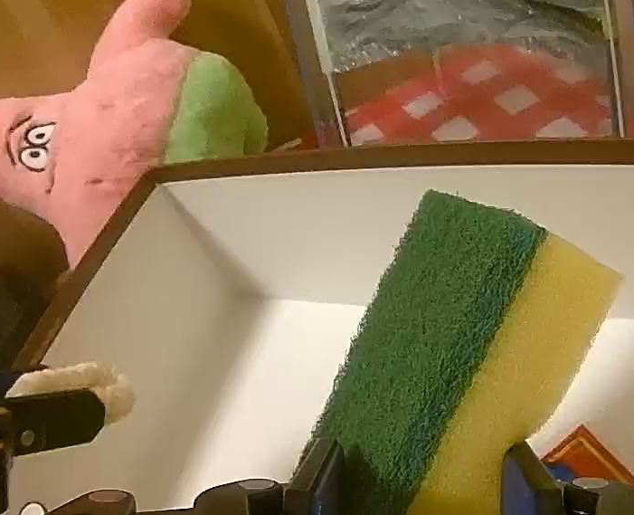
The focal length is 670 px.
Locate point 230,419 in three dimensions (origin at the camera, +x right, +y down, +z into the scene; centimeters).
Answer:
(-5.2, 9.3, 38.2)

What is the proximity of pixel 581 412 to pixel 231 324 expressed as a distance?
22.6 centimetres

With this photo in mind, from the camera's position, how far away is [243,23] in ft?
1.632

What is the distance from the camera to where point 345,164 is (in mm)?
315

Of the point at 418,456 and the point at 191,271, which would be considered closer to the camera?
the point at 418,456

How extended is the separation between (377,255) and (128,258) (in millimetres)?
137

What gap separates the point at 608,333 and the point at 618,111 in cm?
13.3

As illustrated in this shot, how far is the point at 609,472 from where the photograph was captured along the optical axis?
0.265 m

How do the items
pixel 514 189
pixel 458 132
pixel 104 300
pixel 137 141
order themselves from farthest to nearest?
pixel 458 132 > pixel 137 141 > pixel 104 300 > pixel 514 189

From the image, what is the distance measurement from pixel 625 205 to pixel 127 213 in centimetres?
25.6

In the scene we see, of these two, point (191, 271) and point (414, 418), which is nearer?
point (414, 418)

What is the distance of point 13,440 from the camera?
0.544 ft

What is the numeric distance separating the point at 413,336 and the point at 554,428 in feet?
0.635

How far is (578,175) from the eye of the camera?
10.21 inches

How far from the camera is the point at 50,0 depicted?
442mm

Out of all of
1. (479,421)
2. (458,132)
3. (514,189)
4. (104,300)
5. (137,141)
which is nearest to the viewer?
(479,421)

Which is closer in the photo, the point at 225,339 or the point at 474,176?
the point at 474,176

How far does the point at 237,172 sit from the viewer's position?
352 millimetres

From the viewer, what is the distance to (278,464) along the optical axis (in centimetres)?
34.7

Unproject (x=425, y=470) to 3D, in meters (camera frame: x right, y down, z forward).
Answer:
(0.020, 0.039, 0.120)

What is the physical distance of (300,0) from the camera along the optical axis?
40.7 centimetres

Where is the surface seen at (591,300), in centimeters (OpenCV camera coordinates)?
(5.2, 0.8, 12.0)

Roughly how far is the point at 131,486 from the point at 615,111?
347 millimetres
